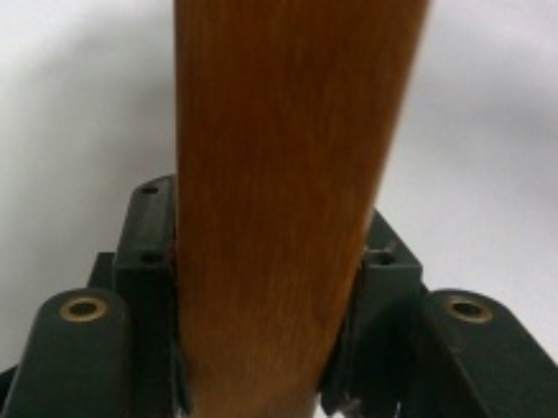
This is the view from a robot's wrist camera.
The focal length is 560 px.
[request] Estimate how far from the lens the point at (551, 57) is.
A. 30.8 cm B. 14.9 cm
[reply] A. 30.8 cm
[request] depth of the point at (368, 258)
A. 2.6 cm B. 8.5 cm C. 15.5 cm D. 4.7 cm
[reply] B. 8.5 cm
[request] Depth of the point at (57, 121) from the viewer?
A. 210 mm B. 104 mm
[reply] A. 210 mm
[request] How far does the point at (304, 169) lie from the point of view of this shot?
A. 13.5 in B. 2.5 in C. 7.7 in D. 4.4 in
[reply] B. 2.5 in
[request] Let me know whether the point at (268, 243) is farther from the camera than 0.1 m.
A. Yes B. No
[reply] B. No
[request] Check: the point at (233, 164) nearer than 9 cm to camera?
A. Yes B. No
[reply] A. Yes
